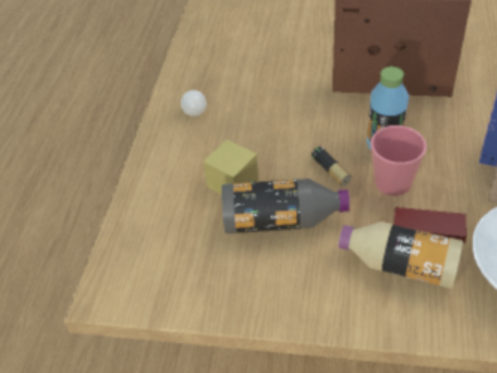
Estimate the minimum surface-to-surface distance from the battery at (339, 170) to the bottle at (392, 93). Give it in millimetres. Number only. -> 64
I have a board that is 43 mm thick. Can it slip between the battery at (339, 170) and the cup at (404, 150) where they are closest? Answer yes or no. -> no
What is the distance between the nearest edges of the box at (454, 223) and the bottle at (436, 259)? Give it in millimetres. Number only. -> 17
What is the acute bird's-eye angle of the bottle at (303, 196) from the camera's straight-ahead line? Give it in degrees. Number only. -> 87
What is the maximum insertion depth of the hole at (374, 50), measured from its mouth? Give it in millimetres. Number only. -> 11
